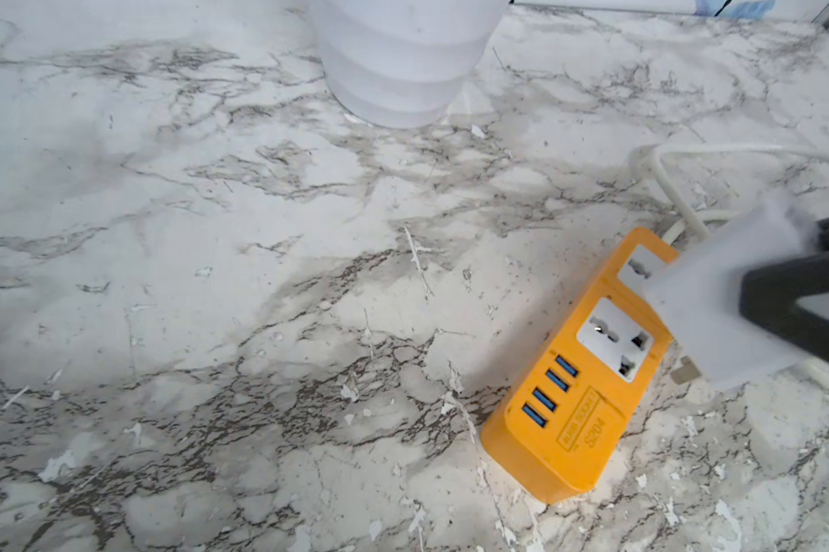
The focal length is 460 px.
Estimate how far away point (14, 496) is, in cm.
17.6
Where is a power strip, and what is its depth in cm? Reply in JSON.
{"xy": [553, 429], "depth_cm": 20.3}
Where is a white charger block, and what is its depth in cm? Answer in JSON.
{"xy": [693, 289], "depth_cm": 16.1}
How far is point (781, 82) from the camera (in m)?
0.459
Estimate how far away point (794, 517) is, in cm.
24.8
